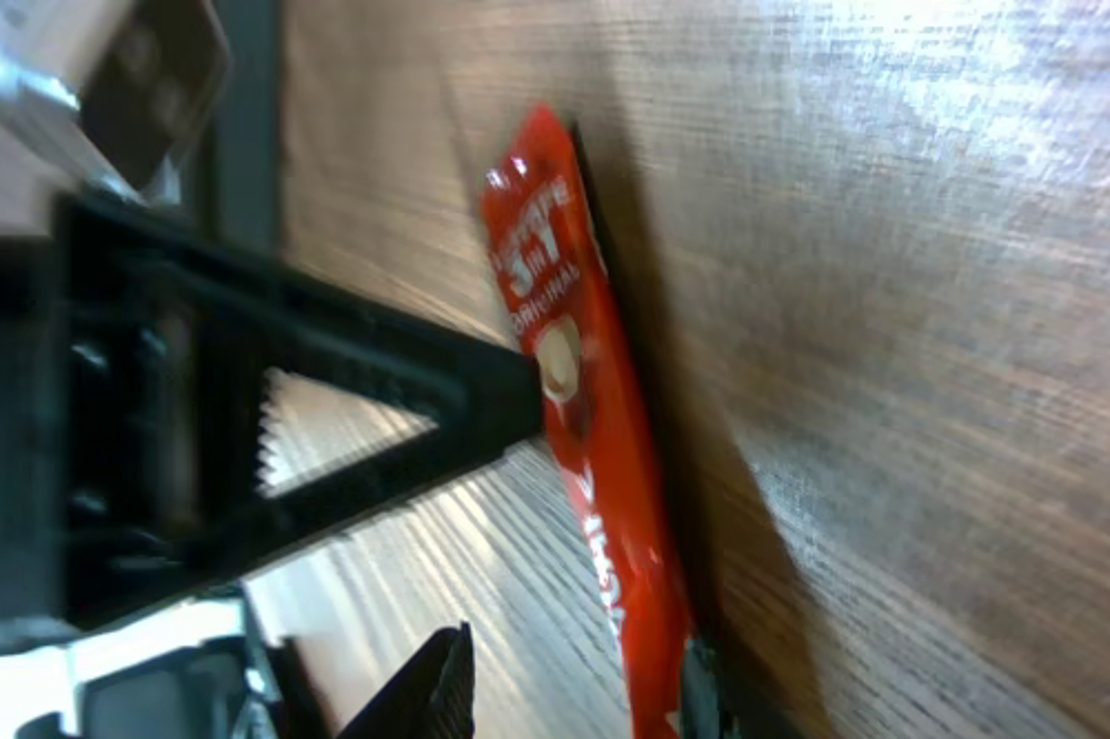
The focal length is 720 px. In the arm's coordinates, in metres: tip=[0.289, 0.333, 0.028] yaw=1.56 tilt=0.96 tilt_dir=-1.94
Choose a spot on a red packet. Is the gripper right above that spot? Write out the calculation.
Red packet: pixel (545, 256)
Spot straight below the gripper: (776, 589)
Gap right in the image ≈ -0.056 m
Gap up in the image ≈ 0.056 m
Image right, in the arm's axes = (cos(yaw), sin(yaw)) = (cos(1.56), sin(1.56)) = (0.011, 1.000)
Image up, in the arm's axes = (-sin(yaw), cos(yaw)) = (-1.000, 0.011)
Move = gap right * image right + gap up * image up = -0.056 * (0.011, 1.000) + 0.056 * (-1.000, 0.011) = (-0.057, -0.055) m
Goal = tip + move = (0.289, 0.333) + (-0.057, -0.055) = (0.232, 0.278) m
Distance to move = sqrt((-0.057)^2 + (-0.055)^2) = 0.079 m
Lined up (within 0.02 m)? 0.079 >= 0.02, so no
